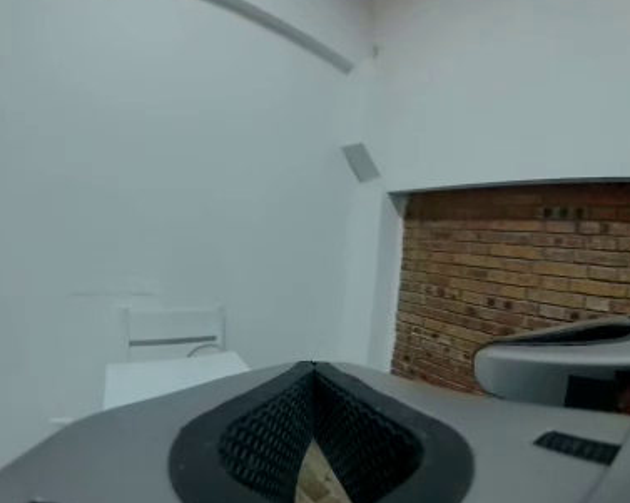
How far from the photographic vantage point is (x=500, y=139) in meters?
0.840

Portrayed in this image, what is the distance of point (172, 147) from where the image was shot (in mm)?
749

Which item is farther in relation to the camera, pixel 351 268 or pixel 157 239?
pixel 351 268

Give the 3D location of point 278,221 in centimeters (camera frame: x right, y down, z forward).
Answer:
(-15.4, -12.6, 104.2)

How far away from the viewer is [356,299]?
1.313 meters

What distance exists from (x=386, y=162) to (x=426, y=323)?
86.4 centimetres

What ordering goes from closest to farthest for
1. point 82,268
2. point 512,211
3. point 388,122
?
point 82,268
point 512,211
point 388,122

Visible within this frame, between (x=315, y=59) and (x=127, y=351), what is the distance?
1511 millimetres

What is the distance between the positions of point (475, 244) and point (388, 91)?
944mm

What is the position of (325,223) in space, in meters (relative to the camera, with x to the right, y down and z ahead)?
(0.049, -0.137, 1.206)

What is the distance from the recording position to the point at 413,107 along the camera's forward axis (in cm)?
112.7

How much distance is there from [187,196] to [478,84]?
129.7 cm

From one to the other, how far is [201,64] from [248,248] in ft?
2.427

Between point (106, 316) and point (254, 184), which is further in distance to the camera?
point (254, 184)

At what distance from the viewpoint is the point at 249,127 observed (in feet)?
3.017

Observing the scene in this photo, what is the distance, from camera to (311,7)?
38.09 inches

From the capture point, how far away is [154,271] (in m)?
0.757

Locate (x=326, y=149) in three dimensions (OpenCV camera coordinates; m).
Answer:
(0.059, -0.501, 1.179)

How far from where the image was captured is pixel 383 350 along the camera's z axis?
53.89 inches

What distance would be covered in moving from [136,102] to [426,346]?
164.1 centimetres

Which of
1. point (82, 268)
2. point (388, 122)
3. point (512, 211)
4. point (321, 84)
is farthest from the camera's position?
point (388, 122)

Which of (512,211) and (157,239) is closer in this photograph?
(157,239)

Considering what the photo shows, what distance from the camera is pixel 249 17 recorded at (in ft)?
2.741
